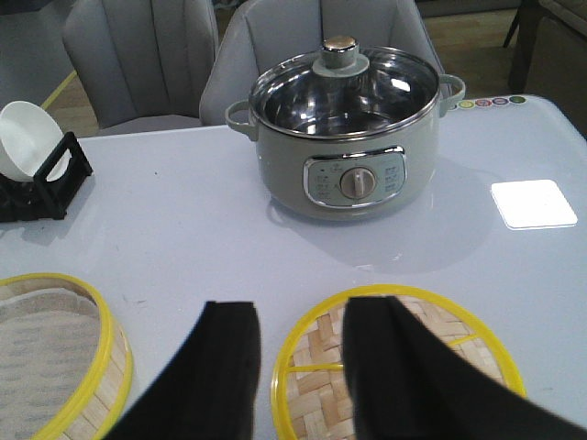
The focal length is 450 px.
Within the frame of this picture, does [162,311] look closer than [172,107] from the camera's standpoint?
Yes

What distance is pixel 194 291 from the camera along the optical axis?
535mm

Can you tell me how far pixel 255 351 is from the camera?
0.101 m

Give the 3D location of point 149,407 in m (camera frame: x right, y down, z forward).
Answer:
(-0.024, 0.033, 0.076)

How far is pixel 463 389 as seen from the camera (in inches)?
3.01

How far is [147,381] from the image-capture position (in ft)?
1.487

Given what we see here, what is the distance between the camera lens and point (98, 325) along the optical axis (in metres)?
0.470

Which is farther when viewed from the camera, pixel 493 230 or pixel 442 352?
pixel 493 230

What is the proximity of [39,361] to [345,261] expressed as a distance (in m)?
0.339

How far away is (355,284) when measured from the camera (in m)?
0.517

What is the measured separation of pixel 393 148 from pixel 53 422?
411mm

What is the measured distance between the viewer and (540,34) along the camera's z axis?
4.858 ft

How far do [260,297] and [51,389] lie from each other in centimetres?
22.0

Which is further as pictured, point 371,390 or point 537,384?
point 537,384

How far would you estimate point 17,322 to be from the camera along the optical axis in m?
0.492

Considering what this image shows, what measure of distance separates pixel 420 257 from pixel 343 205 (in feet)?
0.359

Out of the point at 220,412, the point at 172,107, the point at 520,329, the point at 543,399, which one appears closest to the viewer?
the point at 220,412

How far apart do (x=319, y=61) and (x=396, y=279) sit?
0.930ft

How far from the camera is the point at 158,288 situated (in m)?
0.545

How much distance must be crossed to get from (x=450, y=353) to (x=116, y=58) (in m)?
1.525

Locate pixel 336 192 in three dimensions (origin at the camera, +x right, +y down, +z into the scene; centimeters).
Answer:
(5.3, -1.9, 52.7)

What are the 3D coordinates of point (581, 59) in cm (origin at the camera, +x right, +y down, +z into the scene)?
(82.5, -42.7, 129.1)

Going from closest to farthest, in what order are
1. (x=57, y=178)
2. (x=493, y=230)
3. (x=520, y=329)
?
(x=520, y=329) < (x=493, y=230) < (x=57, y=178)
